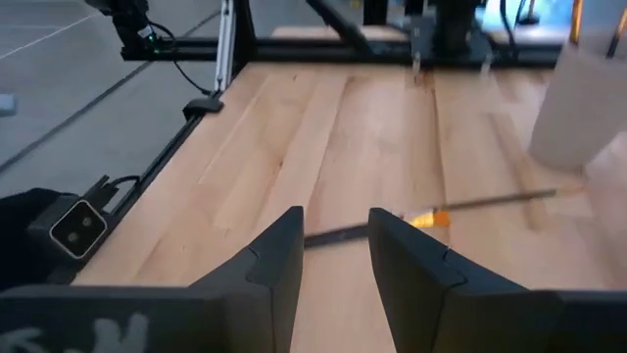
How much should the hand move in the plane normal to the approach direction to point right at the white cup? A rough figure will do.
Aligning the claw with the white cup in the tool frame takes 10 inches right and 0 inches up.
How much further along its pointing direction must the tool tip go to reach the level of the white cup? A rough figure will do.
The forward offset of the white cup from the gripper's fingertips along the gripper's axis is 8 inches.
